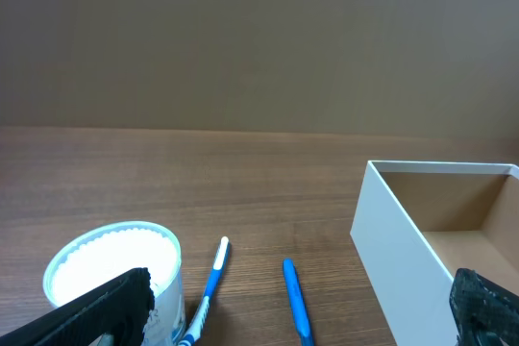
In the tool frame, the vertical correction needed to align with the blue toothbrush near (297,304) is 15 centimeters down.
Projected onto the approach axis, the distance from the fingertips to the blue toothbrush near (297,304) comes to 12 centimeters.
